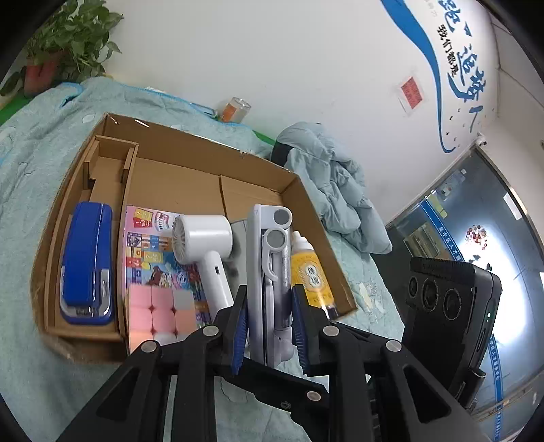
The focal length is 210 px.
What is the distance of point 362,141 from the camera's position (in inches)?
44.57

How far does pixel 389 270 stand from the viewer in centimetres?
236.9

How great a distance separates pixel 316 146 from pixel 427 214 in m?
2.318

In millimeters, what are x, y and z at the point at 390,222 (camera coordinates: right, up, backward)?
(1520, 166, -2384)

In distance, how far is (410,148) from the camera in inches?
50.97

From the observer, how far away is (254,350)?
108mm

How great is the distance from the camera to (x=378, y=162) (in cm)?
134.8

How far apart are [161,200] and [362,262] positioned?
0.635 meters

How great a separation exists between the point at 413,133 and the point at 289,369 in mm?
1669

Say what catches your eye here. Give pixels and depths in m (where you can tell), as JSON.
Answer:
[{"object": "white handheld fan", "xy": [207, 248], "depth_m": 0.223}, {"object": "pale blue folding phone stand", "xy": [269, 272], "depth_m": 0.108}, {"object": "yellow-labelled bottle", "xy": [311, 272], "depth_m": 0.300}, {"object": "glass jar", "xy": [235, 108]}, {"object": "colourful booklet", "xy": [150, 244], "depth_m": 0.221}, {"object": "pink cube", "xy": [160, 313], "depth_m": 0.139}]

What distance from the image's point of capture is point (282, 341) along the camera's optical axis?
11.4 centimetres

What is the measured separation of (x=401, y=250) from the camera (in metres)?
2.276

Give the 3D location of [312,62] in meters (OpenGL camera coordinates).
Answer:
(0.169, 0.726, -0.642)

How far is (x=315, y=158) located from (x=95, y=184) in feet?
1.679

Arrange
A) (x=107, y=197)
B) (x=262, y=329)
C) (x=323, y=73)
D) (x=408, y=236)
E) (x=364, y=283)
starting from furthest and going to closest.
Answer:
(x=408, y=236)
(x=323, y=73)
(x=364, y=283)
(x=107, y=197)
(x=262, y=329)

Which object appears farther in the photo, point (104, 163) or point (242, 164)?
point (242, 164)

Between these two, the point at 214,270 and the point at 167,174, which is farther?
the point at 167,174

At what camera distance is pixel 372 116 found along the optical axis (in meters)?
0.975
